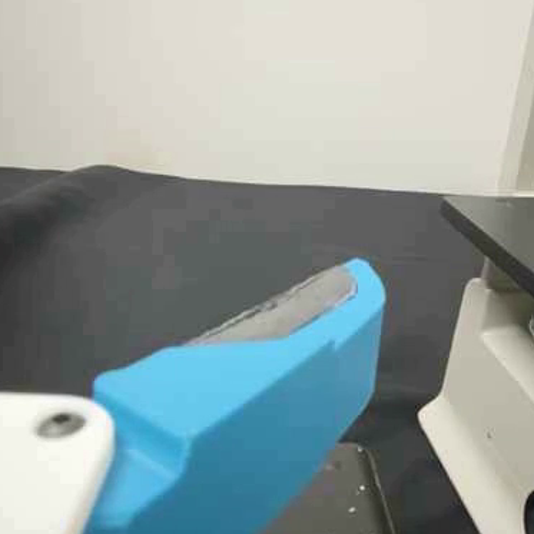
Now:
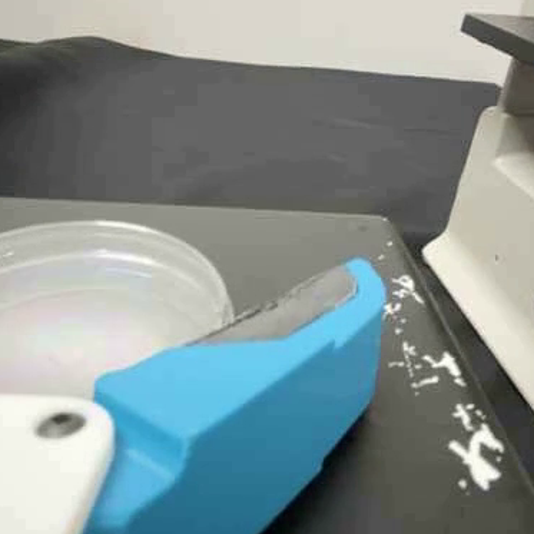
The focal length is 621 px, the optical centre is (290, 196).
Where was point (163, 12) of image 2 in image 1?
[171, 138]
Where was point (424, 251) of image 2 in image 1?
[420, 414]
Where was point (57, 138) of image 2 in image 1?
[62, 284]
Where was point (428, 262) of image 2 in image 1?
[424, 427]
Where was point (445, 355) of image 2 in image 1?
out of view
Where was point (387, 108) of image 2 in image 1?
[387, 232]
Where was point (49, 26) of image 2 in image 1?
[62, 154]
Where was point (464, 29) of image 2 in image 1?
[441, 213]
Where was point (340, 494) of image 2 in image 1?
out of view
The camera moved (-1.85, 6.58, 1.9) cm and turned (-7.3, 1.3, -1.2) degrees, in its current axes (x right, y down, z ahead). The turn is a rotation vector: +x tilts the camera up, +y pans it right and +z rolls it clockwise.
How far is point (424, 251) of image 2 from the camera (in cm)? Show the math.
In image 1: (420, 414)
Lens distortion: small
With the camera's turn undone = (420, 414) rotated by (7.3, -1.3, 1.2) degrees = (397, 330)
Shift in y = 330 − 251 = 79 px
Pixels from centre = 330 − 196 = 134 px
Depth = (focal length × move down − pixels from centre × move ahead) ÷ shift = (621 × 6.58 − 134 × 1.9) ÷ 79 = (4086.18 − 254.6) ÷ 79 = 3831.58 ÷ 79 = 48.5 cm
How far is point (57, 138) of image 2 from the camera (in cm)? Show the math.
In image 1: (62, 284)
Lens distortion: small
With the camera's turn undone = (62, 284) rotated by (7.3, -1.3, 1.2) degrees = (47, 200)
Shift in y = 200 − 138 = 62 px
Pixels from centre = 200 − 196 = 4 px
Depth = (focal length × move down − pixels from centre × move ahead) ÷ shift = (621 × 6.58 − 4 × 1.9) ÷ 62 = (4086.18 − 7.6) ÷ 62 = 4078.58 ÷ 62 = 65.8 cm
